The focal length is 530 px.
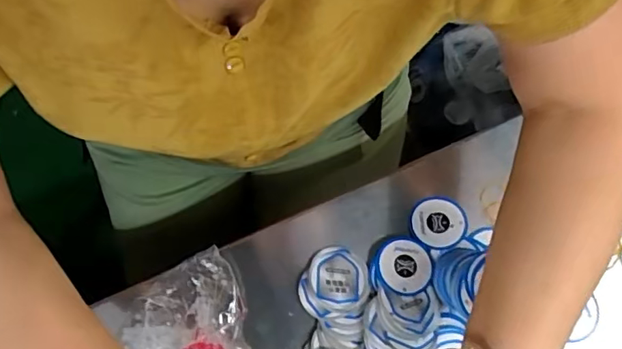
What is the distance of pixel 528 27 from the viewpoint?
29.0cm

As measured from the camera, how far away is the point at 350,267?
459 millimetres

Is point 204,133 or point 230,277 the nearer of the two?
point 204,133

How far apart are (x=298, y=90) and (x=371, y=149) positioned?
0.264m

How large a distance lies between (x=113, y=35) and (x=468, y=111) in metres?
0.658

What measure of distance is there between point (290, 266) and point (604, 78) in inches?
13.85

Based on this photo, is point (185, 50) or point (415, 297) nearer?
point (185, 50)

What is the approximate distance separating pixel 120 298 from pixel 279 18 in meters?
0.266

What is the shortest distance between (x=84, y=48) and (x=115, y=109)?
0.187 feet

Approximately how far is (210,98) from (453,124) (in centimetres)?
58.3

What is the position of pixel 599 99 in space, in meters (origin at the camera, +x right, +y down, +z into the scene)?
(0.169, -0.044, 0.313)

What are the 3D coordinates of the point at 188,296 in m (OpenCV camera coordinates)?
(-0.104, 0.103, 0.453)

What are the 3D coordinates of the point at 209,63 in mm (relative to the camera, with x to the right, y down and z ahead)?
(-70, -76, 364)

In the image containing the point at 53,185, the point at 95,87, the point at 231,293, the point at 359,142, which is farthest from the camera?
the point at 53,185

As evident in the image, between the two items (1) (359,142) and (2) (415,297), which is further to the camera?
(1) (359,142)

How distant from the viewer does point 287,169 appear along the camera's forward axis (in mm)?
631

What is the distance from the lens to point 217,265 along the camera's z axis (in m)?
0.437

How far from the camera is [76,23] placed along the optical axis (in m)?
0.285

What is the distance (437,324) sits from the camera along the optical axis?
17.37 inches

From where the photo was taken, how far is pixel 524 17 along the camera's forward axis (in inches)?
11.27

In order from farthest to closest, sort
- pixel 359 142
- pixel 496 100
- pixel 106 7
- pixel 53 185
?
1. pixel 496 100
2. pixel 53 185
3. pixel 359 142
4. pixel 106 7

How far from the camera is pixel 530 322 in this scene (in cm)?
32.3

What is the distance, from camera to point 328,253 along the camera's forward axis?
0.463 meters
